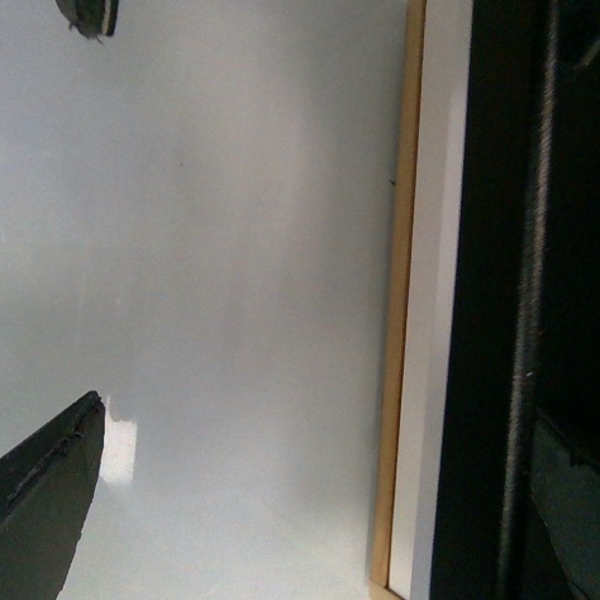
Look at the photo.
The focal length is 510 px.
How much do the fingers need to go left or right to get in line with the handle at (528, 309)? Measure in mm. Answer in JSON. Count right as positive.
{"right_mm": 37}

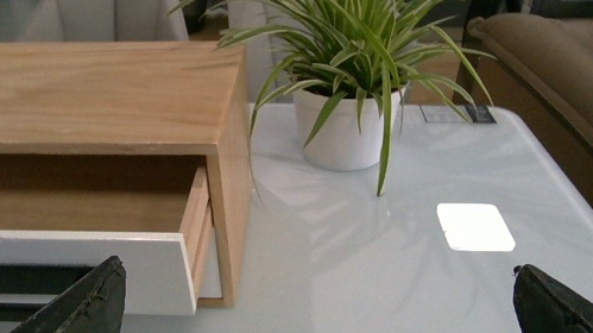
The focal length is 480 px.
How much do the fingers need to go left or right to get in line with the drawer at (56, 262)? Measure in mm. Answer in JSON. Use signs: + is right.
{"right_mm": -167}

